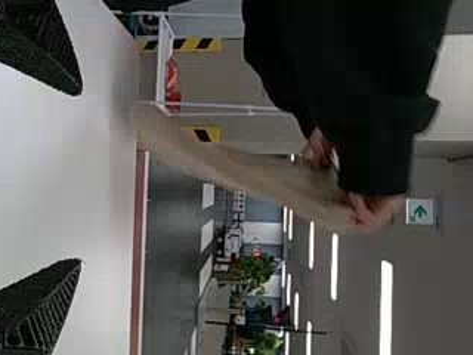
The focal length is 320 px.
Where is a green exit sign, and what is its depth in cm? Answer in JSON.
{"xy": [422, 212], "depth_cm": 281.8}
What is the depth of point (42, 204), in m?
0.369
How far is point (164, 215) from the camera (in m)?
3.939
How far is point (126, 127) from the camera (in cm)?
58.5
